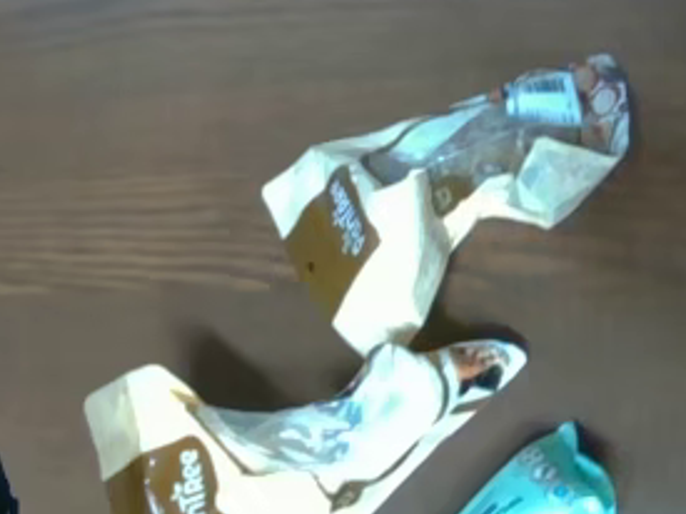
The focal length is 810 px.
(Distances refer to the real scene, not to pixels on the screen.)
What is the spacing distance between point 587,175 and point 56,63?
0.41m

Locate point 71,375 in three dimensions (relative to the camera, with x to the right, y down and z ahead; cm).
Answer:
(-16.8, 7.3, 52.0)

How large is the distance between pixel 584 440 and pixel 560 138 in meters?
0.15

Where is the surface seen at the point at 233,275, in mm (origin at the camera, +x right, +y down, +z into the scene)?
(-66, 11, 506)

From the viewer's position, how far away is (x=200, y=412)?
42.2 centimetres

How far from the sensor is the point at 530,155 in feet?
1.31

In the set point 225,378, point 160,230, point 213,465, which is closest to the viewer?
point 213,465

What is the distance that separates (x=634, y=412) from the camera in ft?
1.33

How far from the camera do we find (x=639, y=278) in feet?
1.39

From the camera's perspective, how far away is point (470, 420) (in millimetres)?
431

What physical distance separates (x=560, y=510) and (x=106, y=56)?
44.8 centimetres

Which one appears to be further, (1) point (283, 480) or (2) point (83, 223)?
(2) point (83, 223)

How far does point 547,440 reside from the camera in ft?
1.31

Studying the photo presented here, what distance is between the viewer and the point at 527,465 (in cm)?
38.2

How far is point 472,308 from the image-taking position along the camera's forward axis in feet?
1.48

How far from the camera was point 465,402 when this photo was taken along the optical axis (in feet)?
1.39

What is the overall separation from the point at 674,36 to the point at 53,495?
457 mm

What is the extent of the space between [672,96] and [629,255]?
0.329ft

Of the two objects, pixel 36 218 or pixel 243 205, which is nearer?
pixel 243 205

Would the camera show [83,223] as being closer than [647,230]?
No

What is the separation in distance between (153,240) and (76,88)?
150mm

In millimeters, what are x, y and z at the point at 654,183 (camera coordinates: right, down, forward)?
(174, -41, 438)

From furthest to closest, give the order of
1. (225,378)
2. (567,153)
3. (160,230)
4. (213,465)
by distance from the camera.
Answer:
(160,230) > (225,378) > (213,465) > (567,153)
